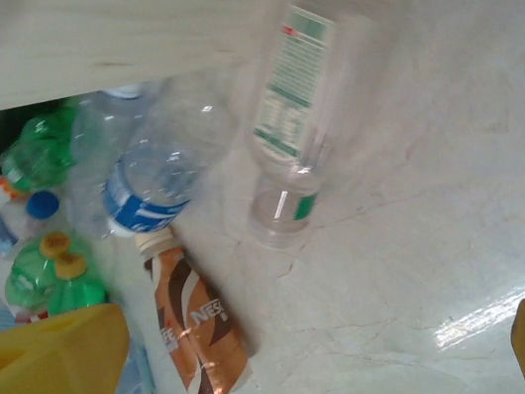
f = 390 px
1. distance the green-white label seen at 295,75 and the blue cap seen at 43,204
40.2 centimeters.
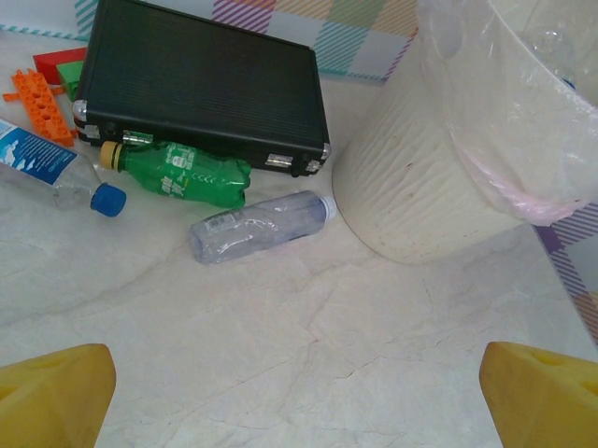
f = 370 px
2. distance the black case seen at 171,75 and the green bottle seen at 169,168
12.9 centimeters.
